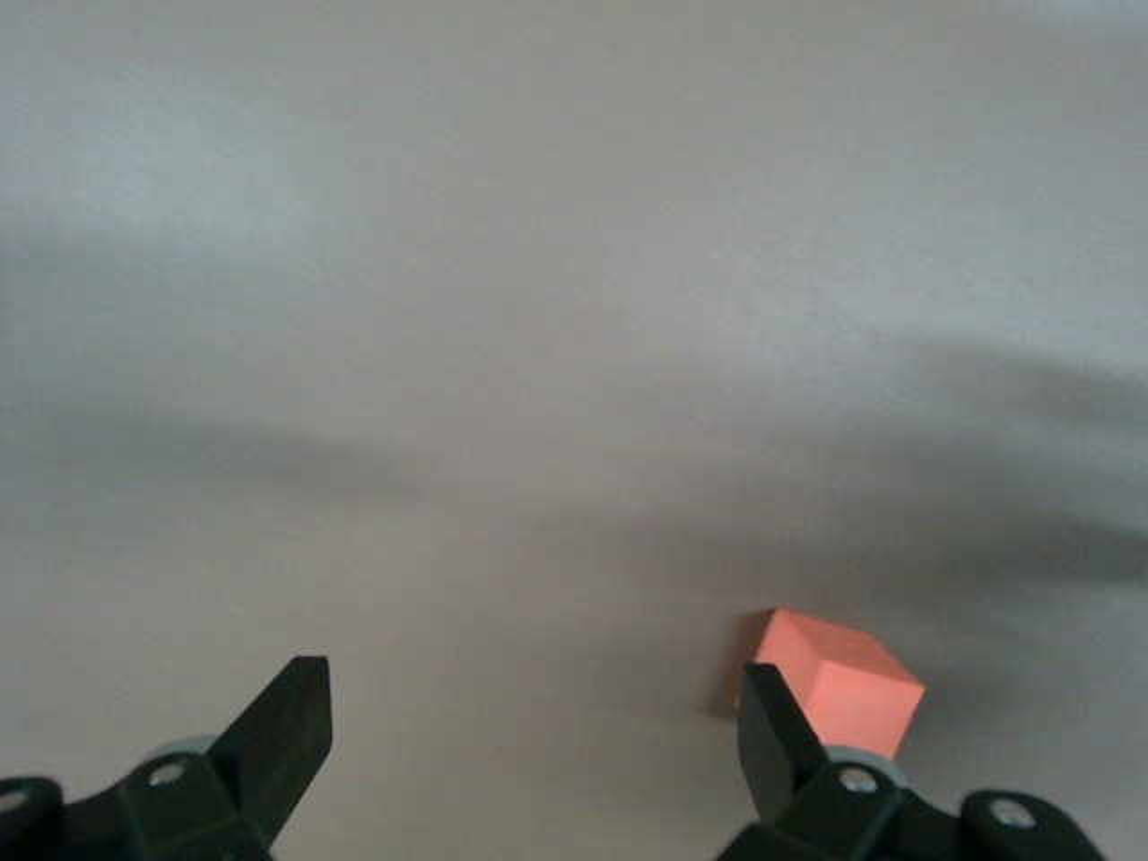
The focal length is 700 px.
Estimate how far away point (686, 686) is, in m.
0.40
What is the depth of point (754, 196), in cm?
34.5
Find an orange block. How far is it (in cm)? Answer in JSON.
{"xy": [858, 698], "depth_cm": 33.4}
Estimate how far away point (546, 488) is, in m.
0.37
